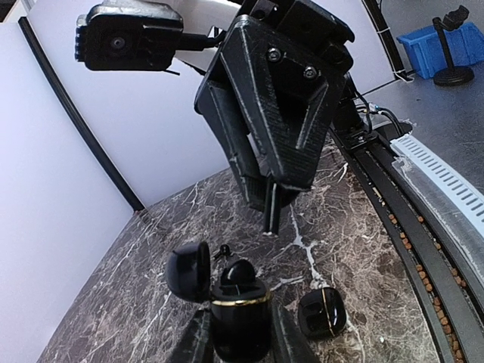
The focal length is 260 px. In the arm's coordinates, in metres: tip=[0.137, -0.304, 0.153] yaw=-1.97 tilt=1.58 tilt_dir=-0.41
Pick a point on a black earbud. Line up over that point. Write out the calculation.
Black earbud: at (187, 274)
Going straight down, the gripper lands at: (242, 320)
Offset right in the image ≈ -0.002 m
Offset up in the image ≈ -0.002 m
Image right, in the arm's axes = (cos(yaw), sin(yaw)) = (cos(-1.97), sin(-1.97)) = (-0.389, -0.921)
Image up, in the arm's axes = (-sin(yaw), cos(yaw)) = (0.921, -0.389)
Move = offset right * image right + offset up * image up = -0.002 * (-0.389, -0.921) + (-0.002) * (0.921, -0.389) = (-0.001, 0.003) m
Target = tip + move = (0.137, -0.304) + (-0.001, 0.003) = (0.136, -0.301) m
Length of the move = sqrt((-0.001)^2 + 0.003^2) = 0.003 m
Lined up to begin with (within 0.02 m)? 0.003 < 0.02, so yes
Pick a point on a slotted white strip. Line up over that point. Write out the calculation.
Slotted white strip: at (442, 177)
Going straight down, the gripper lands at: (242, 320)
Offset right in the image ≈ 0.224 m
Offset up in the image ≈ 0.181 m
Image right, in the arm's axes = (cos(yaw), sin(yaw)) = (cos(-1.97), sin(-1.97)) = (-0.389, -0.921)
Image up, in the arm's axes = (-sin(yaw), cos(yaw)) = (0.921, -0.389)
Move = offset right * image right + offset up * image up = 0.224 * (-0.389, -0.921) + 0.181 * (0.921, -0.389) = (0.080, -0.277) m
Target = tip + move = (0.137, -0.304) + (0.080, -0.277) = (0.217, -0.581) m
Length of the move = sqrt(0.080^2 + (-0.277)^2) = 0.288 m
Lined up to begin with (within 0.02 m)? 0.288 >= 0.02, so no
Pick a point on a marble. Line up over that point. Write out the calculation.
Marble: at (125, 318)
Going straight down, the gripper lands at: (242, 320)
Offset right in the image ≈ -0.309 m
Offset up in the image ≈ 0.192 m
Image right, in the arm's axes = (cos(yaw), sin(yaw)) = (cos(-1.97), sin(-1.97)) = (-0.389, -0.921)
Image up, in the arm's axes = (-sin(yaw), cos(yaw)) = (0.921, -0.389)
Move = offset right * image right + offset up * image up = -0.309 * (-0.389, -0.921) + 0.192 * (0.921, -0.389) = (0.297, 0.210) m
Target = tip + move = (0.137, -0.304) + (0.297, 0.210) = (0.434, -0.094) m
Length of the move = sqrt(0.297^2 + 0.210^2) = 0.364 m
Lined up to begin with (within 0.02 m)? 0.364 >= 0.02, so no
